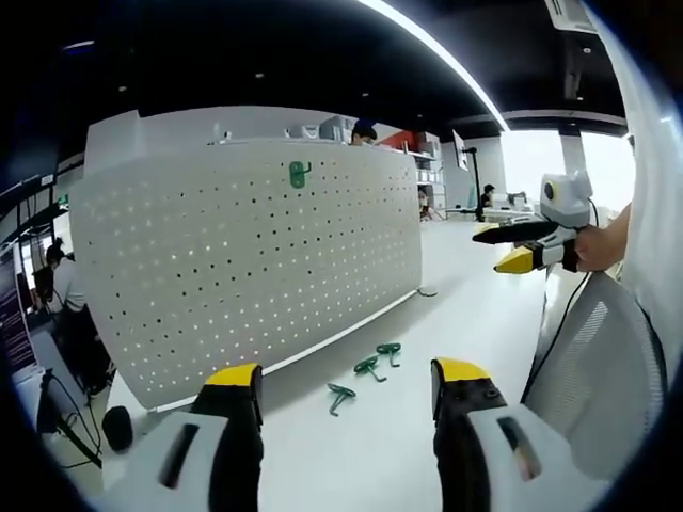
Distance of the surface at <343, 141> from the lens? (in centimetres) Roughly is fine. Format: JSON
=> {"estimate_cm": 263}
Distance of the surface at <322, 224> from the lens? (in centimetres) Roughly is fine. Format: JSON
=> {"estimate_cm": 38}
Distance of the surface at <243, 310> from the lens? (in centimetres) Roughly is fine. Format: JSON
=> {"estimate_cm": 31}
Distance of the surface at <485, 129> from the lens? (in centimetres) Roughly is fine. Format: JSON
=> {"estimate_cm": 381}
